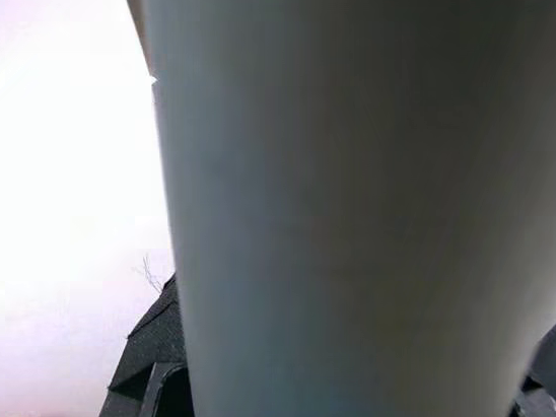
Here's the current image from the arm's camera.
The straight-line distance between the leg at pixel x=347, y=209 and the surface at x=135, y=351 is 0.048 meters.
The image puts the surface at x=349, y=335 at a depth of 0.053 meters.
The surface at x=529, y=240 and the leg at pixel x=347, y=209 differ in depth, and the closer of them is the leg at pixel x=347, y=209.
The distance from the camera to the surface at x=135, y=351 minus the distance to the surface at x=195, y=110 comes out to 0.021 meters.
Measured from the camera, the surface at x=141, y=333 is 0.079 meters away.
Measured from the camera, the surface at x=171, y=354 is 0.066 meters away.
